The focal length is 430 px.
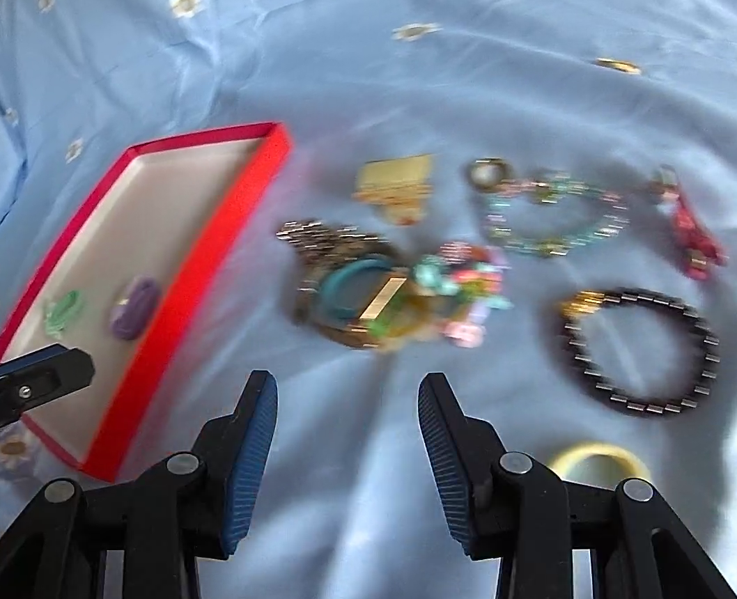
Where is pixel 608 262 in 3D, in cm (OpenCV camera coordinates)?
(11.1, -1.5, 17.6)

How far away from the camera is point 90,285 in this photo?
1.044 ft

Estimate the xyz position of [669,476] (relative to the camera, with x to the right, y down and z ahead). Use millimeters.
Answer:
(107, 64, 114)

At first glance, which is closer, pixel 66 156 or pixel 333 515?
pixel 333 515

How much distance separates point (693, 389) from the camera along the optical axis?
0.421ft

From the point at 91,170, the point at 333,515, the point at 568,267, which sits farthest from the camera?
the point at 91,170

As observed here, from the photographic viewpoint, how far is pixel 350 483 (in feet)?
0.50

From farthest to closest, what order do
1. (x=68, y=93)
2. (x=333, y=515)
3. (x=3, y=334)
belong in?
(x=68, y=93) → (x=3, y=334) → (x=333, y=515)

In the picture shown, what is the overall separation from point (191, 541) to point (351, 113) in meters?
0.31

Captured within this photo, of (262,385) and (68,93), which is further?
(68,93)

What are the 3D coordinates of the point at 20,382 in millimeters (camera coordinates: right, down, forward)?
(-142, 37, 131)

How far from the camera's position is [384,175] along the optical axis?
22.8 cm

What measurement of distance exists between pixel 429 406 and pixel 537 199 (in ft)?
0.49

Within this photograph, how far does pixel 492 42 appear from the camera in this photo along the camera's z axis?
0.966 ft

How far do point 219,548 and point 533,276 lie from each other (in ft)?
0.55

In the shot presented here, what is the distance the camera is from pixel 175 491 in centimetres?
6.8

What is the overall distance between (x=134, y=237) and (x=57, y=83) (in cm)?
52.3

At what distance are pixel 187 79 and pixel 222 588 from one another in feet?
1.88

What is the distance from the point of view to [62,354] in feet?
0.50

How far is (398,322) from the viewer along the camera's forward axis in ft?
0.66

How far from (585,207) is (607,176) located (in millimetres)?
25

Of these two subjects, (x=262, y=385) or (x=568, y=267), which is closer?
(x=262, y=385)

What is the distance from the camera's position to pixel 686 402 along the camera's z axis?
126mm
